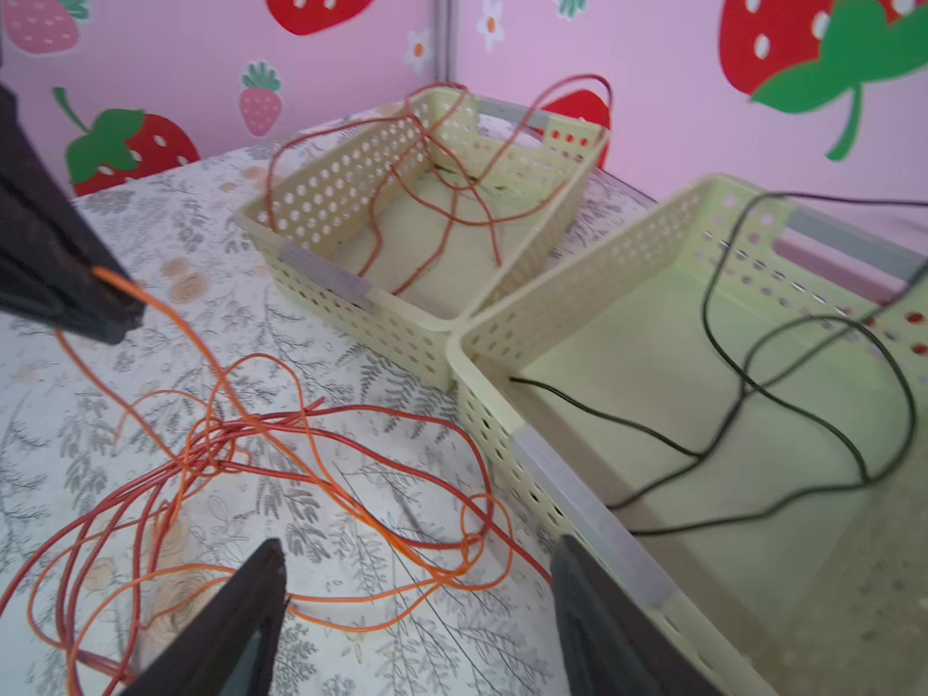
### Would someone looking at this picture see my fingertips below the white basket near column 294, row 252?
Yes.

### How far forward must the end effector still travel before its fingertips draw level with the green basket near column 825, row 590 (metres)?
About 0.061 metres along the axis.

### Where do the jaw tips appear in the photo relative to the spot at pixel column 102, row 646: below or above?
In the photo, the jaw tips are above the spot at pixel column 102, row 646.

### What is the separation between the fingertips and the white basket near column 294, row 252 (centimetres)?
Around 22.7 centimetres to the white basket near column 294, row 252.

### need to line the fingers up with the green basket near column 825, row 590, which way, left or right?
From what I can see, right.

